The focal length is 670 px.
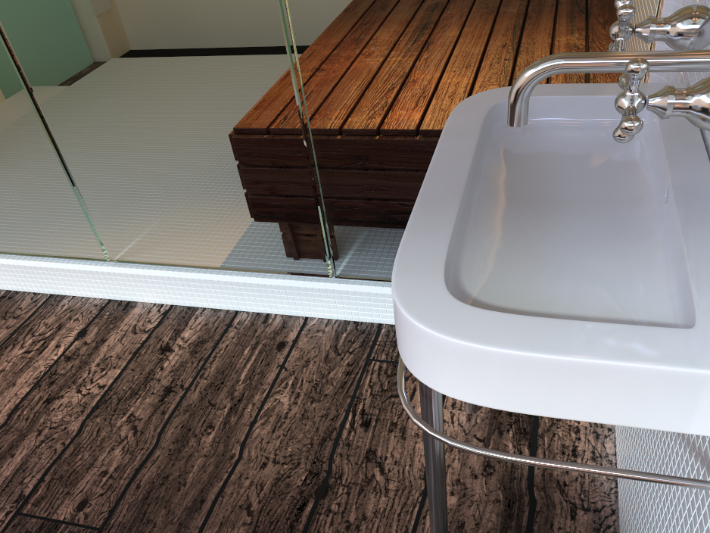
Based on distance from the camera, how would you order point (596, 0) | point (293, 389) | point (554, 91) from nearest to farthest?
point (554, 91)
point (596, 0)
point (293, 389)

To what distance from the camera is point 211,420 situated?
5.26 ft

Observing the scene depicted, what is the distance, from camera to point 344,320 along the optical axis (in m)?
1.85

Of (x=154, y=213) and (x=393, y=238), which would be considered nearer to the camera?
(x=393, y=238)

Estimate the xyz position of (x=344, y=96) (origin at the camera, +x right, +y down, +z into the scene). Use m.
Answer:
(-0.02, -0.36, 1.43)

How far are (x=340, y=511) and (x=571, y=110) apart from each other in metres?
0.89

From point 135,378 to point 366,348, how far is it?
61cm

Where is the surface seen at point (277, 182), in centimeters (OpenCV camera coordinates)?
(-19, -20, 162)

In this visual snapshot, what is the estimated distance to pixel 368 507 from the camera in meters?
1.37

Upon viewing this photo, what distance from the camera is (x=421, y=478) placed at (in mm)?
1415

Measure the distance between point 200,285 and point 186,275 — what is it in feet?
0.15

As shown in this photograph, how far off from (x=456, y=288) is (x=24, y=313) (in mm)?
1717

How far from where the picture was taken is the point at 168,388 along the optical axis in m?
1.71

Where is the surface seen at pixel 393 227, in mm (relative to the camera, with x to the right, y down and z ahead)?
(94, -94, 1626)

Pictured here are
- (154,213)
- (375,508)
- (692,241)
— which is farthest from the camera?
(154,213)

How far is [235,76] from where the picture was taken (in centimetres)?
147

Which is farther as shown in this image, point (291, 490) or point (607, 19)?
point (291, 490)

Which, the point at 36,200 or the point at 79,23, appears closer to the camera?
the point at 79,23

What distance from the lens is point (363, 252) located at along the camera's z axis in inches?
67.0

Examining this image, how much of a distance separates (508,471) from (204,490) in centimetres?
66

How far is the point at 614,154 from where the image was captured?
0.98 meters

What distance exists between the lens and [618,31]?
0.76 m

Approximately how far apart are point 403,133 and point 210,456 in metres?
0.84
